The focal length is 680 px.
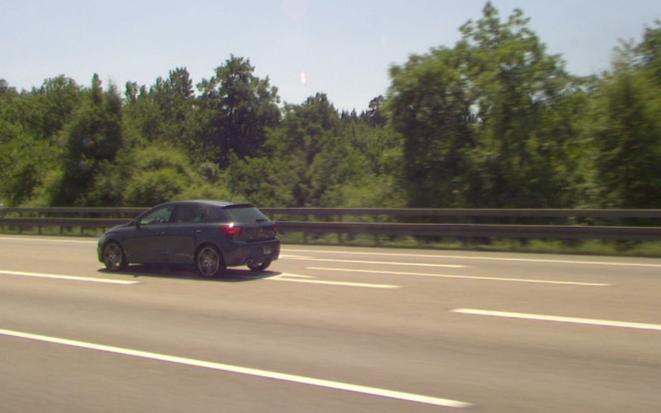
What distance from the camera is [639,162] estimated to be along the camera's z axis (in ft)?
69.0

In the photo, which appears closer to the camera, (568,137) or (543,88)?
(568,137)

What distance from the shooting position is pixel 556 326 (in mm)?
7990

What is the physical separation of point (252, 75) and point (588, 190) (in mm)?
58134

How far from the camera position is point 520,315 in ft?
28.7

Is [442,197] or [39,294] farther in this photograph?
[442,197]

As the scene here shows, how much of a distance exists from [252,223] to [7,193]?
35.3 metres

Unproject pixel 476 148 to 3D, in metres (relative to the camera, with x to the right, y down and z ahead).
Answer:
(5.90, -2.26, 27.71)

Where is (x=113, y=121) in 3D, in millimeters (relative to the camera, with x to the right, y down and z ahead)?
(-11719, -4375, 36181)

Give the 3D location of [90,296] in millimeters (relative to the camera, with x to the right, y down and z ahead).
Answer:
(-3676, 1320, 10280)

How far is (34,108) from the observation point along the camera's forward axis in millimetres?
70102

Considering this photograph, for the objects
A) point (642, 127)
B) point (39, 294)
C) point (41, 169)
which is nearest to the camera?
point (39, 294)

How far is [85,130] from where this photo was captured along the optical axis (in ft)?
118

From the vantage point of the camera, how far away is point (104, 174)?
34355mm

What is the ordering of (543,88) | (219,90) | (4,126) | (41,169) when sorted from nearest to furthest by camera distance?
(543,88), (41,169), (4,126), (219,90)

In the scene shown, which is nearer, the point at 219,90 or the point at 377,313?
the point at 377,313

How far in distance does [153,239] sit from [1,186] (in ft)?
109

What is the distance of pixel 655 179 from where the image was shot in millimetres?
20725

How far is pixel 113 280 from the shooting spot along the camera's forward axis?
1235 cm

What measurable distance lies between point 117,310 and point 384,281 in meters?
4.89

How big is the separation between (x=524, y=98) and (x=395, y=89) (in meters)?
7.09

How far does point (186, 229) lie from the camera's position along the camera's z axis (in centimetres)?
1300

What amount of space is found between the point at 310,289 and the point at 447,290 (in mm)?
2200
